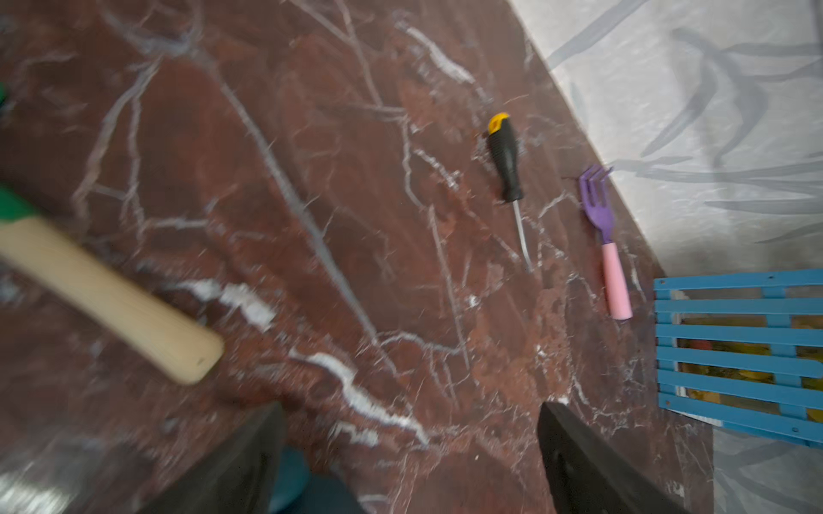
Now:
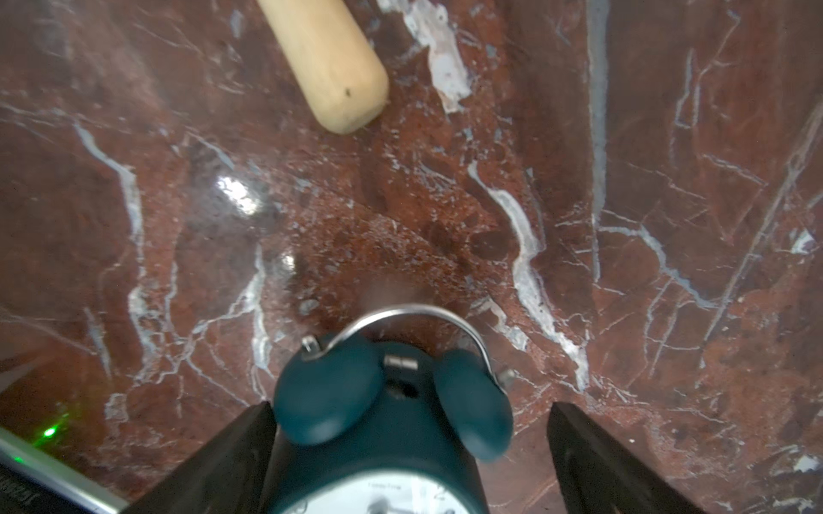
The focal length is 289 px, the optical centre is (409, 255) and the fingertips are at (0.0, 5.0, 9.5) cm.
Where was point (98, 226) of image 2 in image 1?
out of view
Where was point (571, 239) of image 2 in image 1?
[369, 357]
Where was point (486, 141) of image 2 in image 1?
[295, 333]
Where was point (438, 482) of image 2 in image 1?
out of view
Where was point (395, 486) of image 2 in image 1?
out of view
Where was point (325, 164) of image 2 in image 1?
[186, 401]
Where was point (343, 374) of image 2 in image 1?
out of view
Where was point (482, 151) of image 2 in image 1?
[295, 339]
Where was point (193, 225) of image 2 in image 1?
out of view
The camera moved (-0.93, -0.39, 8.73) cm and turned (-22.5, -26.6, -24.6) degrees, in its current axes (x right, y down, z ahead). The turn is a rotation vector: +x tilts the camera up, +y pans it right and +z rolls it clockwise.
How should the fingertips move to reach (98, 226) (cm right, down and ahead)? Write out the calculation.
In image 1: out of view, so can't triangulate
Depth by eye ≈ 10.3 cm
Right of the camera = (x - centre x) × depth / focal length = (98 - 409) × 10.3 / 289 = -11.1 cm
Down from the camera = (y - centre y) × depth / focal length = (226 - 255) × 10.3 / 289 = -1.0 cm
From the fingertips = (right, down, depth) - fingertips = (-11.1, -1.0, 10.3) - (0.0, 5.0, 9.5) = (-11.1, -6.0, 0.8) cm
Would the fingertips close on that exact spot? no
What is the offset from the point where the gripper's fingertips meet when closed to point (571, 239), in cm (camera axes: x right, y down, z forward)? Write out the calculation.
In image 1: (369, 357)
Lens distortion: small
Without the rotation = (369, 357) rotated by (22.5, 26.6, 24.6) degrees = (489, 246)
Shift in x = 489 - 571 = -82 px
Pixels from centre = 489 - 409 = 80 px
Depth = (focal length × move right - pixels from centre × move ahead) / shift = (289 × (-0.93) - 80 × 8.73) / (-82) = (-268.77 - 698.4) / (-82) = -967.17 / (-82) = 11.8 cm
Right of the camera = (x - centre x) × depth / focal length = (571 - 409) × 11.8 / 289 = 6.6 cm
Down from the camera = (y - centre y) × depth / focal length = (239 - 255) × 11.8 / 289 = -0.7 cm
From the fingertips = (right, down, depth) - fingertips = (6.6, -0.7, 11.8) - (0.0, 5.0, 9.5) = (6.6, -5.7, 2.3) cm
Would the fingertips close on that exact spot? no
